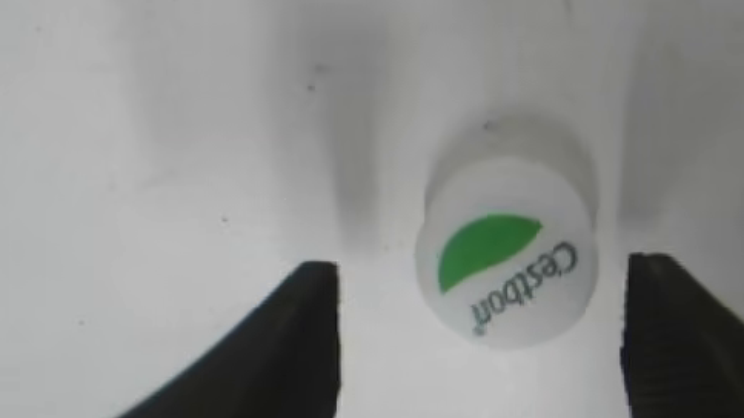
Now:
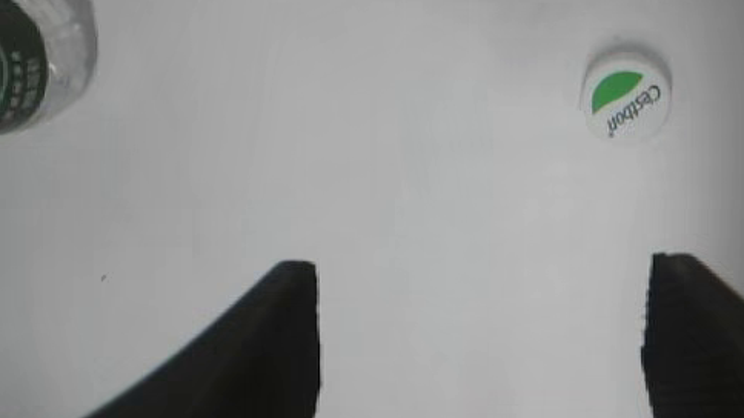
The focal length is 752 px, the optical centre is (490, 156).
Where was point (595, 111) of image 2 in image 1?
[446, 288]
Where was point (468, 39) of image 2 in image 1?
[174, 131]
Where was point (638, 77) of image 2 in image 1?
[533, 228]
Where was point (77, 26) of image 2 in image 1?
out of view
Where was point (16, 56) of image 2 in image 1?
out of view
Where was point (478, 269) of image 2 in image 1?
out of view
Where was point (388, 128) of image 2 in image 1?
[45, 300]
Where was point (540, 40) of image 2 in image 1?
[326, 132]
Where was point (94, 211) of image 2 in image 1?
out of view
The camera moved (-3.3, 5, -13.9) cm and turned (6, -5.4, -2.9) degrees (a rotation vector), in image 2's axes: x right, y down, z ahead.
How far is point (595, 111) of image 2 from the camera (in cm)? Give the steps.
In image 1: (446, 288)
Lens distortion: small
Corrected for the turn = (446, 288) rotated by (-6, 5.4, 2.9) degrees = (508, 370)
Shift in y = 370 - 111 = 259 px
Pixels from centre = 370 - 156 = 214 px
Depth = (focal length * move down - pixels from centre * move ahead) / shift = (752 * 5 - 214 * (-13.9)) / 259 = (3760 - (-2974.6)) / 259 = 6734.6 / 259 = 26.0 cm
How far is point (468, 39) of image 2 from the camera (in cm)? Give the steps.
In image 1: (174, 131)
Lens distortion: small
Corrected for the turn = (174, 131) rotated by (-6, 5.4, 2.9) degrees = (254, 196)
Shift in x = 254 - 468 = -214 px
Pixels from centre = 254 - 490 = -236 px
Depth = (focal length * move right - pixels from centre * move ahead) / shift = (752 * (-3.3) - (-236) * (-13.9)) / (-214) = (-2481.6 - 3280.4) / (-214) = -5762 / (-214) = 26.9 cm
